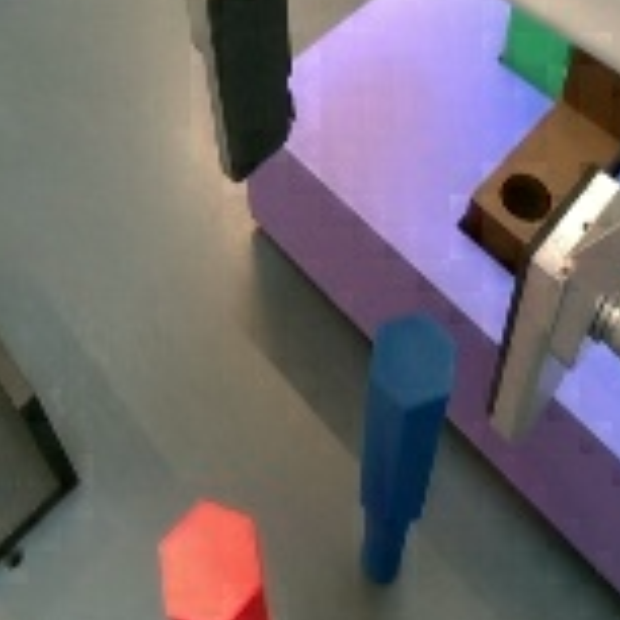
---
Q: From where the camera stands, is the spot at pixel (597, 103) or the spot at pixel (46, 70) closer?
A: the spot at pixel (597, 103)
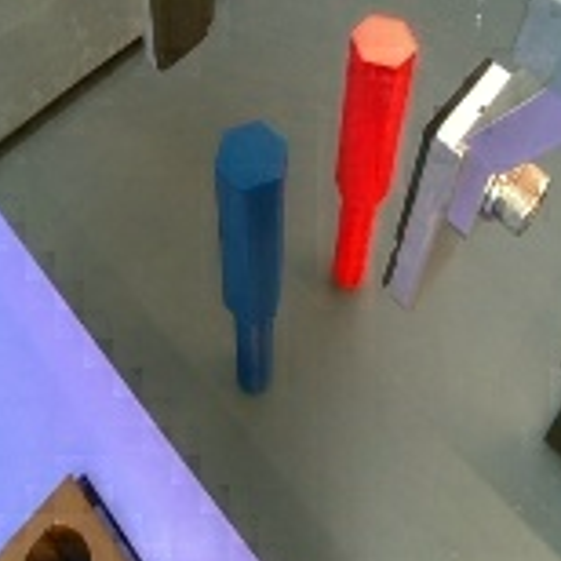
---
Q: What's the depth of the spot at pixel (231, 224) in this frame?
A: 6.9in
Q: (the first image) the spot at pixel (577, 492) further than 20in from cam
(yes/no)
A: no
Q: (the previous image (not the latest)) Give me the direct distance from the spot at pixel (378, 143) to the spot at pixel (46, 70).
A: 8.5in
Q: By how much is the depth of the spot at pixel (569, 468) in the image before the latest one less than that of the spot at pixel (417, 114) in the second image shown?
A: 4.6in
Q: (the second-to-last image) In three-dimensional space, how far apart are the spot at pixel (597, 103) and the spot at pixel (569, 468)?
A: 4.3in
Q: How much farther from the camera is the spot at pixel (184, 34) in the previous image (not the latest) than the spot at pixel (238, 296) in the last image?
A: 7.4in
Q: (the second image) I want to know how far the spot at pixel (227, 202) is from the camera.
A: 6.7in
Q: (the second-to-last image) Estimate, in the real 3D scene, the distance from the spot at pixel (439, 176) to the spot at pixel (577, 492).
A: 4.1in
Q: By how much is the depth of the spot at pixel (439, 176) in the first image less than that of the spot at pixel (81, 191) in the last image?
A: 1.7in
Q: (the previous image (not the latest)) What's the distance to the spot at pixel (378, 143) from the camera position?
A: 10.2in
